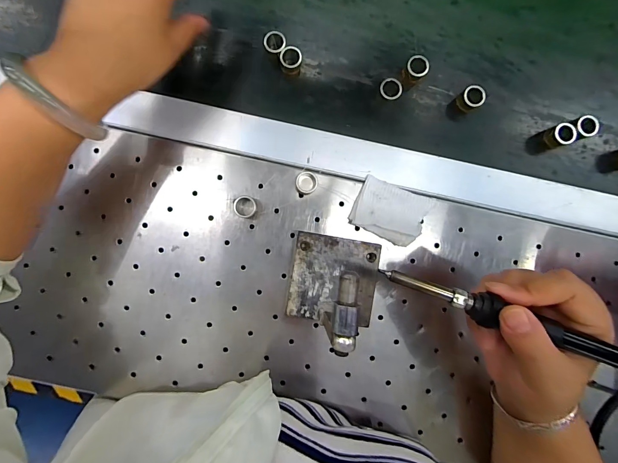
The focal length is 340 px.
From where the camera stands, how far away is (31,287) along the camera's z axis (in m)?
0.309

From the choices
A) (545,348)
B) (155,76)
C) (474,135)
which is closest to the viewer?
(545,348)

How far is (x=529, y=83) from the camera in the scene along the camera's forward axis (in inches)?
13.61

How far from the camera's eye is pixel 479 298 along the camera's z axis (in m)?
0.224

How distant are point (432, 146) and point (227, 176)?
0.206 m

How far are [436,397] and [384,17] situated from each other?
0.376 m

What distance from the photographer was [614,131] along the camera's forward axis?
35.9 centimetres

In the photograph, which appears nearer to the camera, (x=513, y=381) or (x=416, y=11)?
(x=513, y=381)

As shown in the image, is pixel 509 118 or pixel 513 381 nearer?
pixel 513 381

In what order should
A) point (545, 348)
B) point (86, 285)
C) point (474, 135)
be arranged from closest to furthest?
1. point (545, 348)
2. point (86, 285)
3. point (474, 135)

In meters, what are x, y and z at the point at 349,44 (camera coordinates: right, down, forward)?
(0.039, -0.186, 0.330)

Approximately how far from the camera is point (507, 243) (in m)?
0.341

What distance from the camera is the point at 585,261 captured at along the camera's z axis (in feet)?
1.140

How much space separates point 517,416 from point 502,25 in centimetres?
35.9

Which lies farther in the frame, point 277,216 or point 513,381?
point 277,216

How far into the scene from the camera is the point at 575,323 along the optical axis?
22.5 cm

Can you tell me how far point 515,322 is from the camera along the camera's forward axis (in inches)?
8.18

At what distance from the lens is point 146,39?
0.709 ft

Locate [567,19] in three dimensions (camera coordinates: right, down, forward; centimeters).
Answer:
(26.3, -21.7, 35.0)

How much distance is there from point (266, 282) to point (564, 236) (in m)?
0.294

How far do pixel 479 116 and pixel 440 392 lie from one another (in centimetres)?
27.5

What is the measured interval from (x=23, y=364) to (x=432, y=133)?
0.449 meters

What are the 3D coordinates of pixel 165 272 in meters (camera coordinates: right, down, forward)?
(-0.137, 0.039, 0.316)
